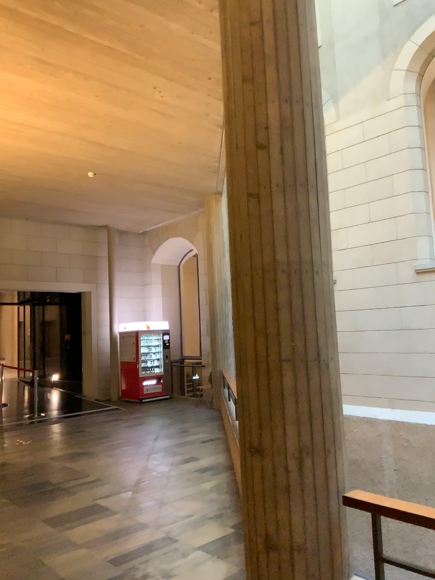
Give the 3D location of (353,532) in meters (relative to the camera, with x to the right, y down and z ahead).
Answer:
(0.71, 1.29, 2.50)

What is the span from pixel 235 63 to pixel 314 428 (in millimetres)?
1908

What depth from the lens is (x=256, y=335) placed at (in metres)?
2.39

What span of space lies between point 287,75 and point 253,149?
1.37 ft

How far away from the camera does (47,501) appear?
4.83 meters

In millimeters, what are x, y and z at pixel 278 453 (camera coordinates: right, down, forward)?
(292, 797, 2266)

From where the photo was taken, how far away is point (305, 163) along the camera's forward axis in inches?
94.9

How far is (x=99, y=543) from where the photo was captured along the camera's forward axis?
12.8 ft

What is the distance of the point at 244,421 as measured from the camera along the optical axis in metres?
2.41

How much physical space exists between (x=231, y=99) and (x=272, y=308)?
115cm

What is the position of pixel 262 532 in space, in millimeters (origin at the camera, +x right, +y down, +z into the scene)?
(220, 1184, 2293)

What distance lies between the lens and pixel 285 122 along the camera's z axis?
7.90 feet

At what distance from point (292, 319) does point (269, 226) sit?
18.4 inches

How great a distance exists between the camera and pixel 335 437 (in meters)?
2.30

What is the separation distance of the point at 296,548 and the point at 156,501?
2.85 metres

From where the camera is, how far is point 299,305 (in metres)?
2.32

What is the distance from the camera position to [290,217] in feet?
7.75
